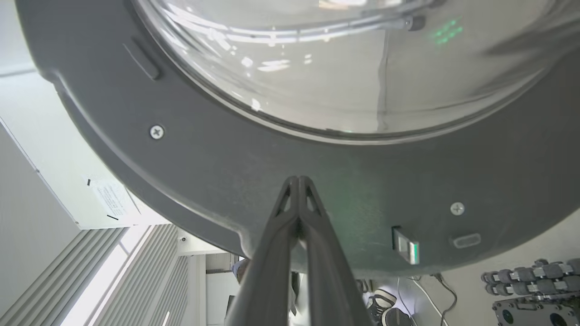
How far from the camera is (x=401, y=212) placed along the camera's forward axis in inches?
5.47
